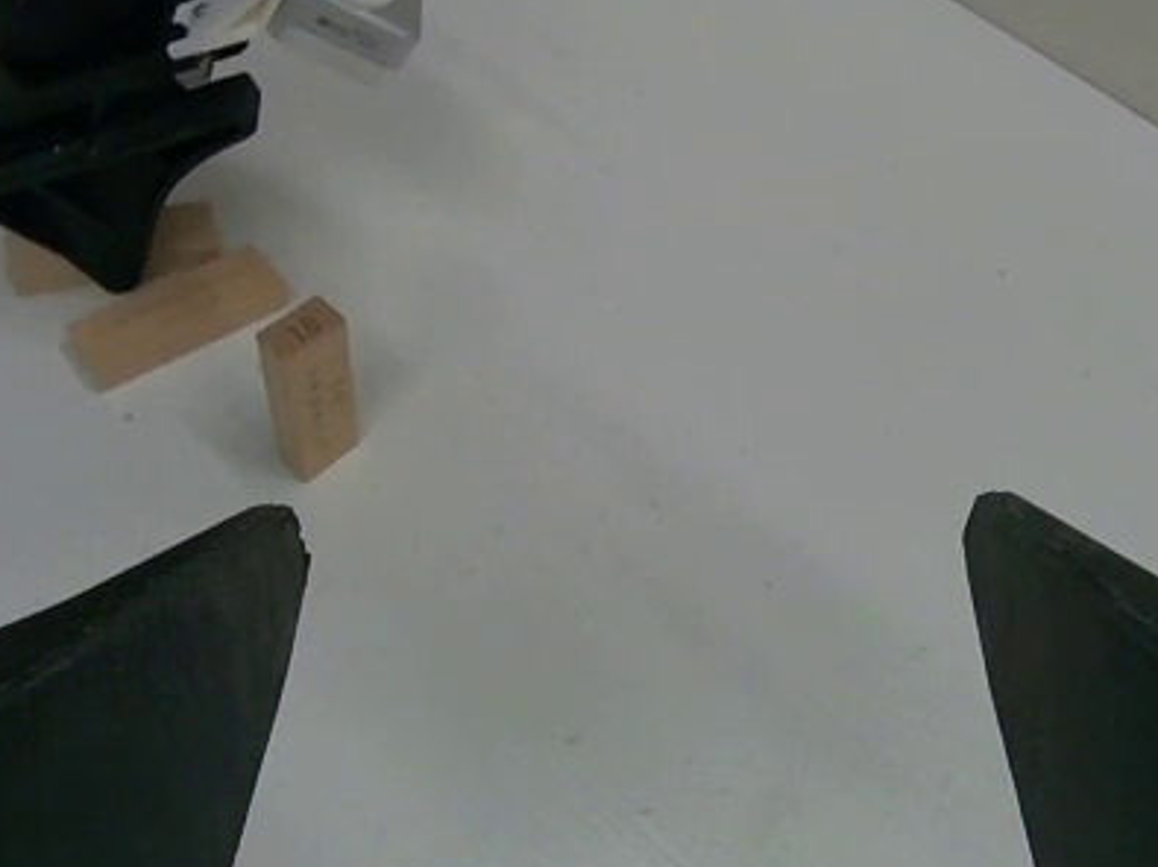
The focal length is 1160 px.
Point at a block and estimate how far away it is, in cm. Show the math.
Pixel: (203, 306)
Edges: (79, 360), (273, 269)
Span in pixels = √((273 − 79)² + (360 − 269)²) = 214 px
Actual span ≈ 7.6 cm
Distance = focal length × actual span ÷ span in pixels = 1160 × 7.6 ÷ 214 = 41.2 cm
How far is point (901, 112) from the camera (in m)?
0.581
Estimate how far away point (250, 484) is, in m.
0.405
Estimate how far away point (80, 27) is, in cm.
33.8
